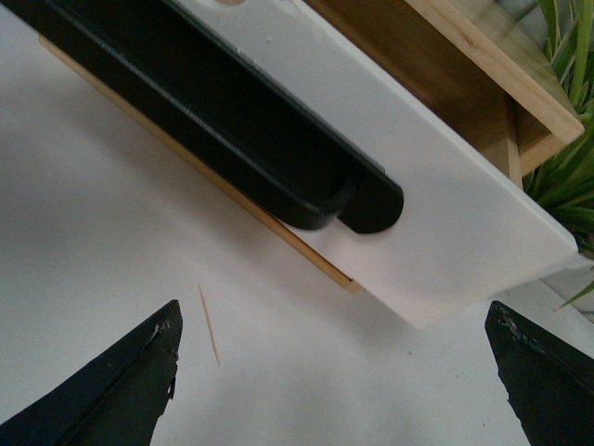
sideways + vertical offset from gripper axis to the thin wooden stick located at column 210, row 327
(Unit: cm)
6.7 cm to the left / 11.4 cm down
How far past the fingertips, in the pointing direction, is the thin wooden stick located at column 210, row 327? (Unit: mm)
approximately 106 mm
